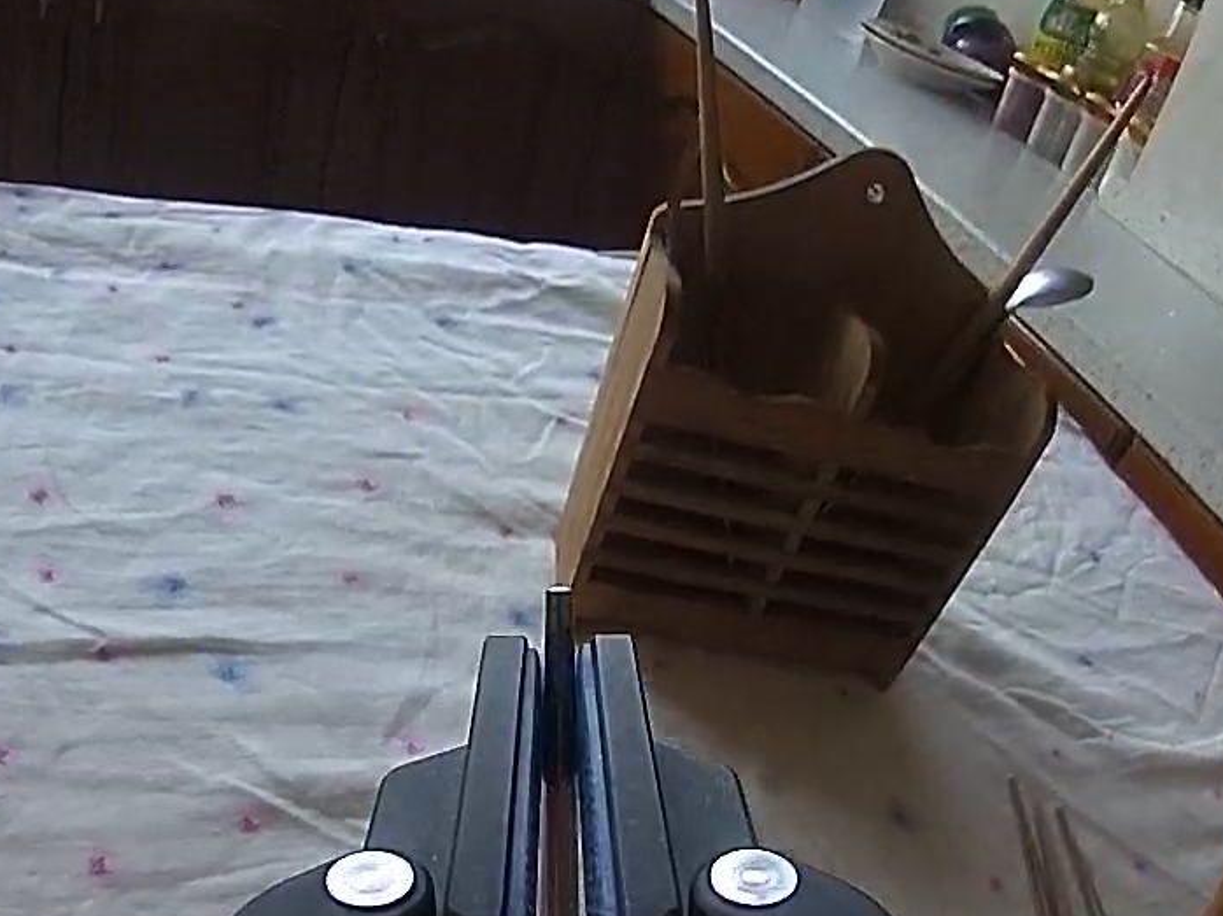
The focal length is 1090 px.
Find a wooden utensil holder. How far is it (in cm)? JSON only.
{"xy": [798, 494], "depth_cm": 37.1}
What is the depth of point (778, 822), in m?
0.35
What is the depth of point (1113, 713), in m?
0.45
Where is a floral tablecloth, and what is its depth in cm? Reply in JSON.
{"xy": [18, 529], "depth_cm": 35.9}
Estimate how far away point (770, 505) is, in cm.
37.4
